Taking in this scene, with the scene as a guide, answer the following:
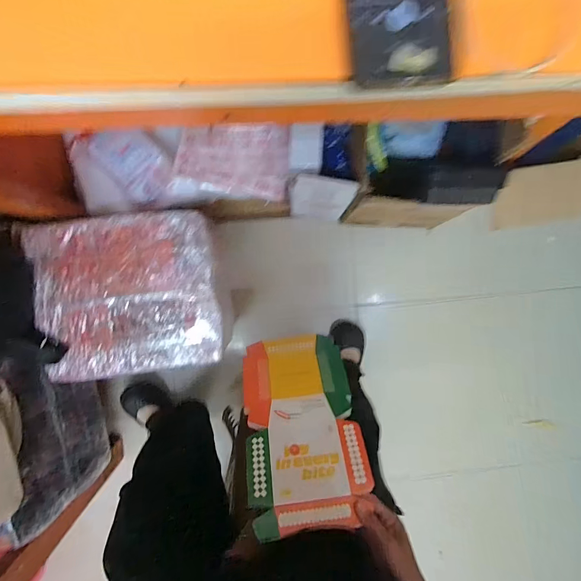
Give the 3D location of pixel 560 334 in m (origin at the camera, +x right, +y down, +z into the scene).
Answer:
(0.943, 0.152, 1.219)

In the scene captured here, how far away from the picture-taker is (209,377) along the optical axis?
44.73 inches

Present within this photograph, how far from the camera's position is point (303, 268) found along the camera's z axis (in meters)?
1.148

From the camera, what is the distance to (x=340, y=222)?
91.3 cm

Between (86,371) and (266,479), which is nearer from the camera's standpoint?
(266,479)

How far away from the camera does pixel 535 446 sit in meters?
1.330

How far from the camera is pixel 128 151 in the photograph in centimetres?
79.3

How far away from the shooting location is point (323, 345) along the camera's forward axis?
66.2 centimetres

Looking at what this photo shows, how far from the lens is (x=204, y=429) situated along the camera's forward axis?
1101mm

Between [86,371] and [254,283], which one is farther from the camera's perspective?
[254,283]

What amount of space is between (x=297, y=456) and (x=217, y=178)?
2.181ft

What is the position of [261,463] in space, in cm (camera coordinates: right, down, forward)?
(-4.2, 25.5, 51.4)

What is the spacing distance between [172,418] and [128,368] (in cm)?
39.1

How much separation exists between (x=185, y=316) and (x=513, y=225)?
2.992ft

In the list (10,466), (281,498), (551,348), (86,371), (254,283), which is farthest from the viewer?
(551,348)

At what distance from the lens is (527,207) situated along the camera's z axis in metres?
0.930

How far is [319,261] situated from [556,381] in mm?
952

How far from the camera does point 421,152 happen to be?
0.794m

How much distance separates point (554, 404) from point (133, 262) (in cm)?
146.8

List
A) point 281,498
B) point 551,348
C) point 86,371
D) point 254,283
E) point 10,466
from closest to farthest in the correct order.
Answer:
point 281,498 → point 10,466 → point 86,371 → point 254,283 → point 551,348

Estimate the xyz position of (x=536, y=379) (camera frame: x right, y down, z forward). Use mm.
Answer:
(907, 329, 1288)

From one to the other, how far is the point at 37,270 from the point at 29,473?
41.1 centimetres

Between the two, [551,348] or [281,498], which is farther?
[551,348]
